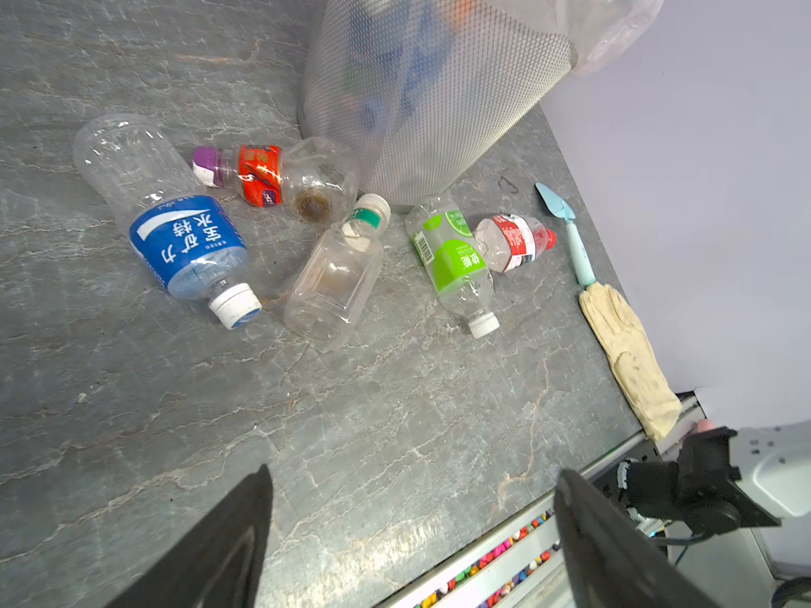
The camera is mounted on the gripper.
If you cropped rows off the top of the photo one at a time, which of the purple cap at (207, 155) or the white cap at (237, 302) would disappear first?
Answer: The purple cap
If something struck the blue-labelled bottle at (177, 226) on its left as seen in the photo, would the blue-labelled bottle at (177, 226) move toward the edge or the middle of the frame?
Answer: The middle
